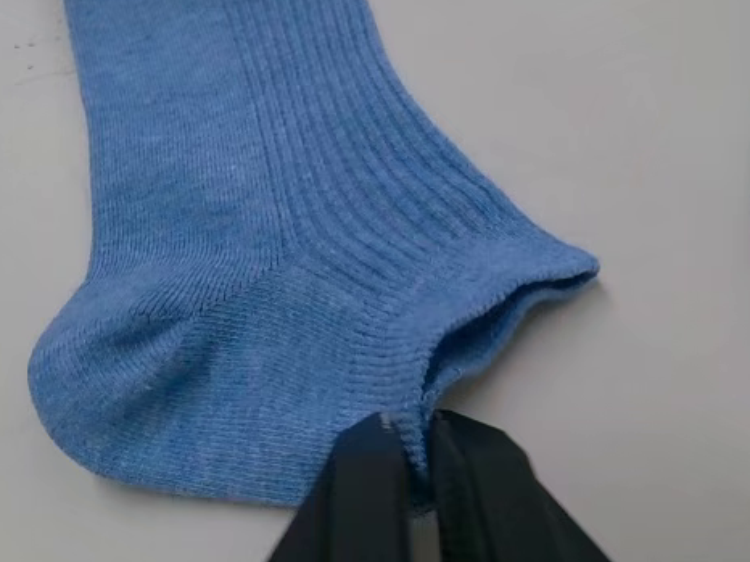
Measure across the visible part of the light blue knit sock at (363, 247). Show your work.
Physical span ≈ 10.0 cm
Edge pixels: (94, 222), (596, 269)
Span in the image = √((596 - 94)² + (269 - 222)²) = 504 px
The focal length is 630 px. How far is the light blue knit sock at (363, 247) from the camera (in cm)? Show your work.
Depth = focal length · physical span / span in the image = 630 · 10.0 / 504 = 12.5 cm
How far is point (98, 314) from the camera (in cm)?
11.1
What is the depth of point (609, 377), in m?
0.104
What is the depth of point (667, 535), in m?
0.095
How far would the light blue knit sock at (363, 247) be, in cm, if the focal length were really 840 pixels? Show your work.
Depth = focal length · physical span / span in the image = 840 · 10.0 / 504 = 16.7 cm
